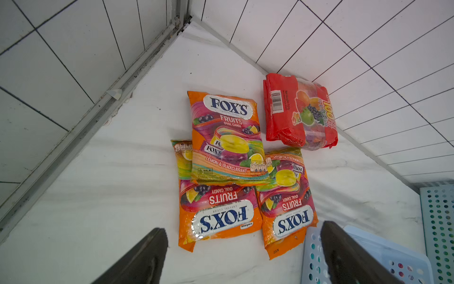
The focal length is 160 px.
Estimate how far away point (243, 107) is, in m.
0.31
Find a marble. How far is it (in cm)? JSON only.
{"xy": [112, 196], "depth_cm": 21.5}
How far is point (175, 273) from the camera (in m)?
0.22
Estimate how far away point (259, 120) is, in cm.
34.8
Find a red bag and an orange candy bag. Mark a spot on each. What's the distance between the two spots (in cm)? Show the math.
Red bag: pixel (298, 109), depth ≈ 31.7 cm
Orange candy bag: pixel (220, 212), depth ≈ 23.4 cm
Offset across the image ≈ 21.7 cm
Depth offset = 31.7 − 23.4 = 8.3 cm
Distance = √(offset across the image² + depth offset²) = √(21.7² + 8.3²) = 23.2 cm
